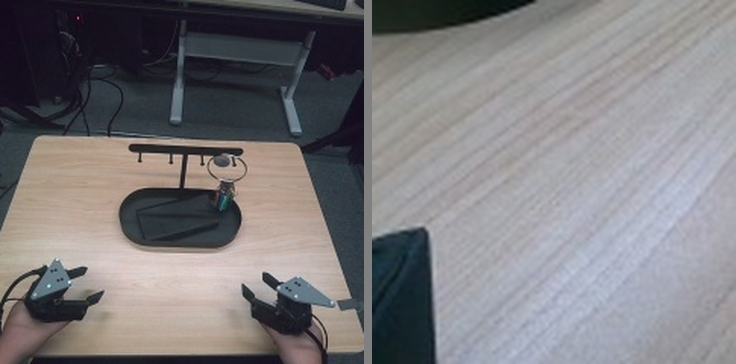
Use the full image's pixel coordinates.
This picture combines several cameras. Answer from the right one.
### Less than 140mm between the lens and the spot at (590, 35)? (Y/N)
N

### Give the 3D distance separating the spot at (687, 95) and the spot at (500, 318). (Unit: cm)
8.4cm

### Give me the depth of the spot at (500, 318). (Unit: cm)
15.4cm

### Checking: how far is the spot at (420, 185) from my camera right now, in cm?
18.1cm

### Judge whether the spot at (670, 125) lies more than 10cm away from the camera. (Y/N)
Y

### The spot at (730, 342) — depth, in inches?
5.8in

